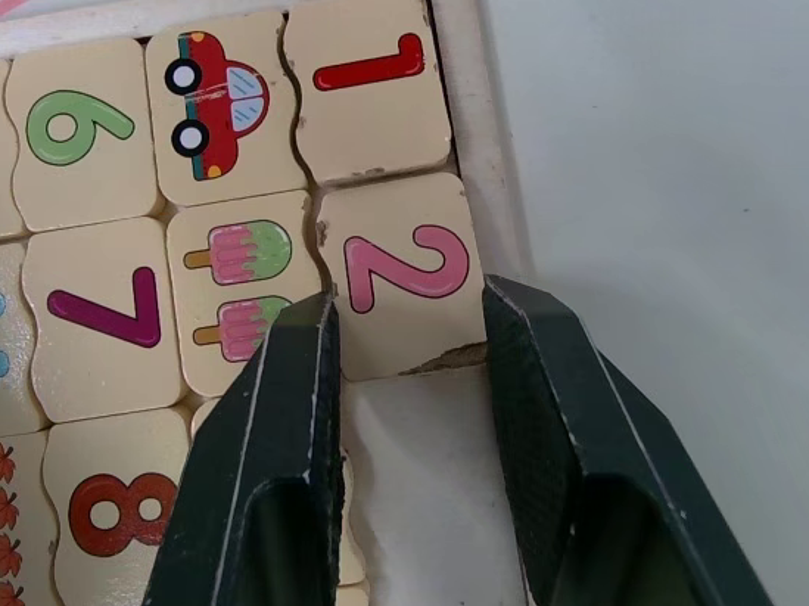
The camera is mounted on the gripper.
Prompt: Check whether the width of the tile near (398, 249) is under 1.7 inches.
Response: Yes.

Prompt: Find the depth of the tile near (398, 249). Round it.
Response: 4 inches.

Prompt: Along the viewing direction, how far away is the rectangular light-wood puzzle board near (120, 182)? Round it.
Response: 5 inches.

